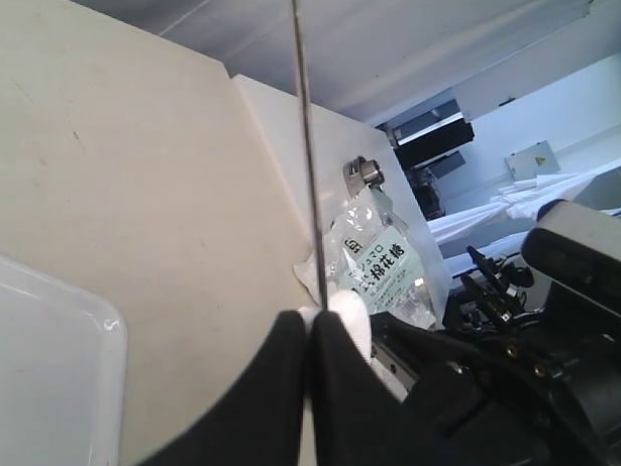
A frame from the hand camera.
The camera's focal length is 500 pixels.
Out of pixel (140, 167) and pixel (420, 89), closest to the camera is pixel (140, 167).
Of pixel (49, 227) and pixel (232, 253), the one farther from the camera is pixel (232, 253).
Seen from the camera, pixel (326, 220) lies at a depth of 101 centimeters.
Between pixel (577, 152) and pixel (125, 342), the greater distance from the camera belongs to pixel (577, 152).
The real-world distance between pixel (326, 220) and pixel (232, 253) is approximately 39 centimeters.
